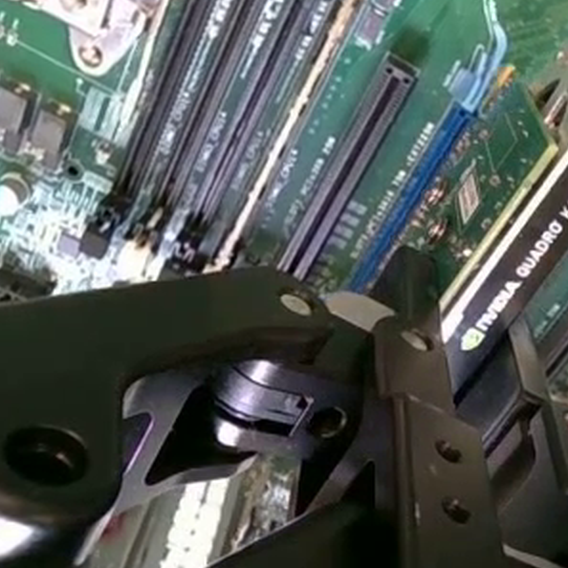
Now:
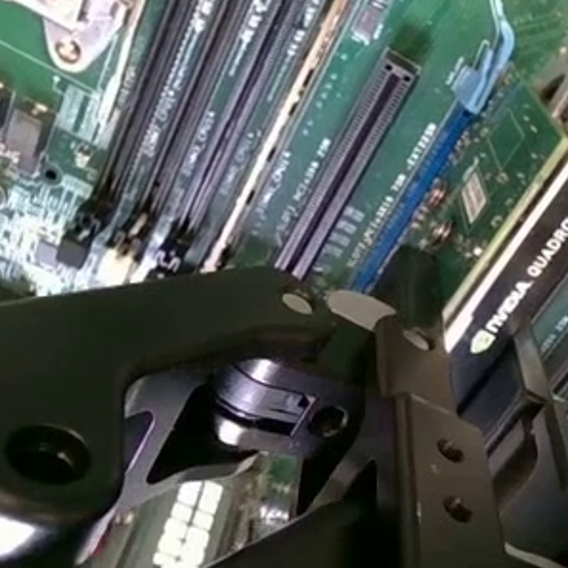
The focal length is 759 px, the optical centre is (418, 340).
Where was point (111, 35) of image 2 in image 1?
[132, 41]
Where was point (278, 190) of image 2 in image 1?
[286, 185]
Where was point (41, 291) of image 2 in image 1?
[61, 282]
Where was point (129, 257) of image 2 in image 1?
[146, 248]
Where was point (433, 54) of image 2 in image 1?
[431, 58]
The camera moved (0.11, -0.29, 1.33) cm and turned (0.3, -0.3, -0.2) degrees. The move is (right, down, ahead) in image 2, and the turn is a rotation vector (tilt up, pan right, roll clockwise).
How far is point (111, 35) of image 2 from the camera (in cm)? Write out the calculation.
Same point in image 1: (132, 41)
Lens distortion: small
Corrected for the turn = (132, 41) rotated by (-0.3, 0.3, 0.2) degrees = (138, 45)
Parallax in x = 138 - 111 = 27 px
Pixels from centre = 138 - 418 = -280 px
Depth = (focal length · move right - pixels from centre · move ahead) / parallax = (759 · 0.11 - (-280) · 1.33) / 27 = (83.49 - (-372.4)) / 27 = 455.89 / 27 = 16.9 cm
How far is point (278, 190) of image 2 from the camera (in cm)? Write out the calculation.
Same point in image 1: (286, 185)
Lens distortion: small
Corrected for the turn = (286, 185) rotated by (-0.3, 0.3, 0.2) degrees = (291, 189)
Parallax in x = 291 - 278 = 13 px
Pixels from centre = 291 - 418 = -127 px
Depth = (focal length · move right - pixels from centre · move ahead) / parallax = (759 · 0.11 - (-127) · 1.33) / 13 = (83.49 - (-168.91)) / 13 = 252.4 / 13 = 19.4 cm
